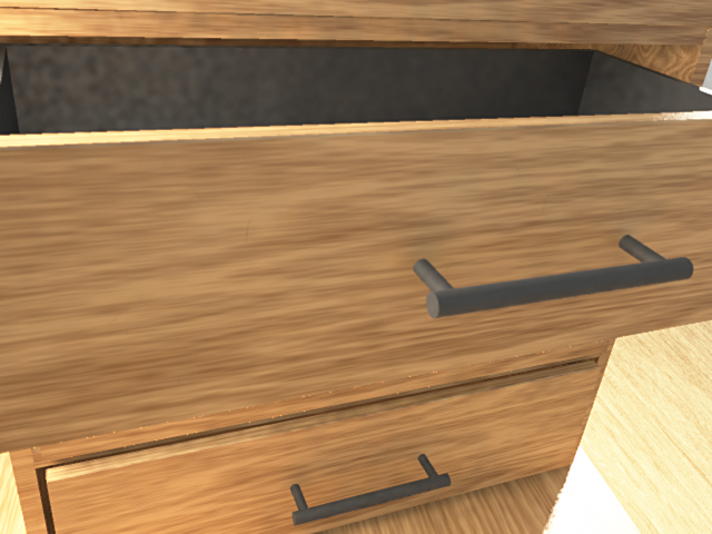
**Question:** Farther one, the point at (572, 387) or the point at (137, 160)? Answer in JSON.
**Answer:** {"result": "point at (572, 387)"}

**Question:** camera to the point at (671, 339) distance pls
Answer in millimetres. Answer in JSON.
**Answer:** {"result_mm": 2273}

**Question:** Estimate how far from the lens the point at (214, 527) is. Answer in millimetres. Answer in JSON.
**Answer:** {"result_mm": 543}

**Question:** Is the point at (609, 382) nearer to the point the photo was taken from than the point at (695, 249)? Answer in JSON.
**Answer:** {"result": false}

